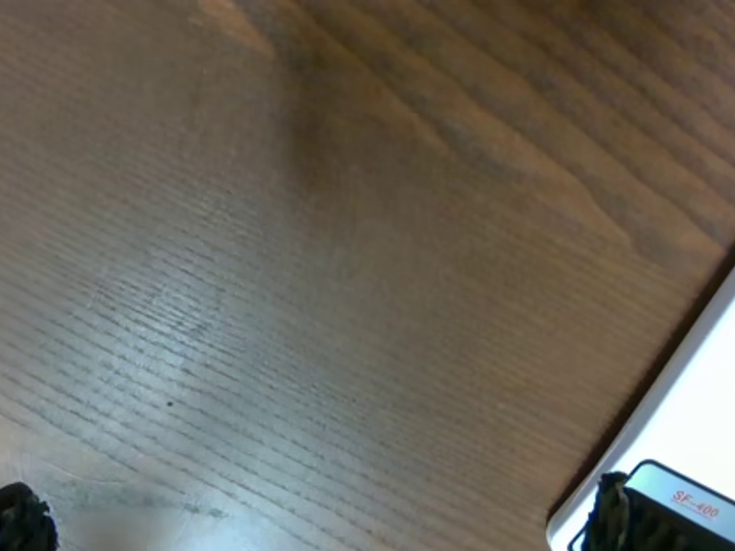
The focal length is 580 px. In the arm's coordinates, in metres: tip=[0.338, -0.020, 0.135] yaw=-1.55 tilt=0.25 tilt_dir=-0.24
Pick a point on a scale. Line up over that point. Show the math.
Scale: at (723, 449)
Going straight down, the gripper lands at: (295, 326)
Gap right in the picture: about 0.172 m
Gap up in the picture: about -0.046 m
Picture right, in the arm's axes = (cos(yaw), sin(yaw)) = (cos(-1.55), sin(-1.55)) = (0.021, -1.000)
Picture up, in the arm's axes = (-sin(yaw), cos(yaw)) = (1.000, 0.021)
Move = gap right * picture right + gap up * picture up = 0.172 * (0.021, -1.000) + (-0.046) * (1.000, 0.021) = (-0.042, -0.173) m
Goal = tip + move = (0.338, -0.020) + (-0.042, -0.173) = (0.296, -0.193) m
Length of the move = sqrt((-0.042)^2 + (-0.173)^2) = 0.178 m
Lined up to begin with (within 0.02 m)? 0.178 >= 0.02, so no
